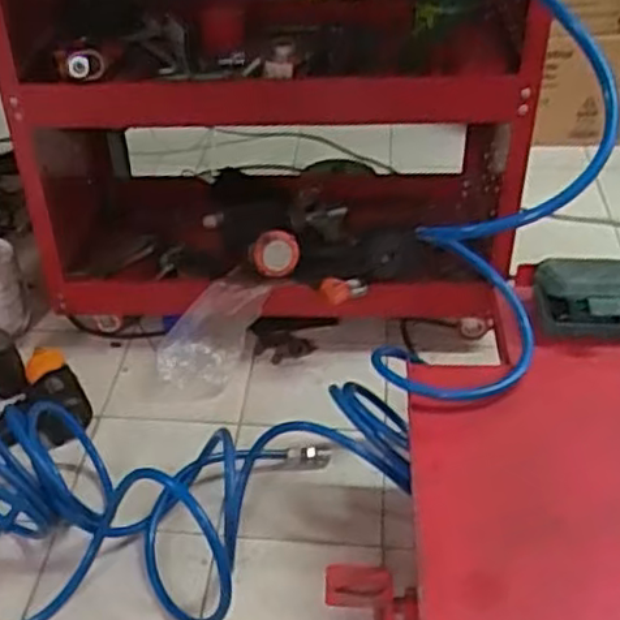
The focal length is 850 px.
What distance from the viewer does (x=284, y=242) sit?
3.911 feet

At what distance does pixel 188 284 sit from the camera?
4.154 ft

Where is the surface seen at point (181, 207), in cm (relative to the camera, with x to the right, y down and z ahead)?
(-23.0, -17.5, 151.5)

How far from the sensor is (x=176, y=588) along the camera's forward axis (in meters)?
0.945

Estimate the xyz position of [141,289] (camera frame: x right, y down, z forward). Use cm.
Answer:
(-25.2, -2.7, 125.6)

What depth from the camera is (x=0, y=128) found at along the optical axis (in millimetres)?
1686

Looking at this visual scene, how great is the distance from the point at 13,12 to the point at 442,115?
68.6 cm

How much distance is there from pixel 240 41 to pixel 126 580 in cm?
87.6

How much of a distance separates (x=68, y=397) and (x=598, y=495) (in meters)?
0.668

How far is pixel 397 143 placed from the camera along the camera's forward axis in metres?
1.811

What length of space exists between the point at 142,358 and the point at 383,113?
19.69 inches

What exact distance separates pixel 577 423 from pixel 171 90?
622 mm

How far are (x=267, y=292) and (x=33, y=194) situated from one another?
1.174 feet

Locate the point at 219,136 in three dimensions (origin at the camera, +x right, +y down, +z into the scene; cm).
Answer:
(-20.2, -36.9, 189.0)

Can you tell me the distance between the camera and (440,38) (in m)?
1.353

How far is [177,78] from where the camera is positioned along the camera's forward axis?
1.076 metres

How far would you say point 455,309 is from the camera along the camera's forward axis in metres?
1.288

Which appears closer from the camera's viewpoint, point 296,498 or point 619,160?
point 296,498

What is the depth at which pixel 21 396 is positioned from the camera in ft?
3.793
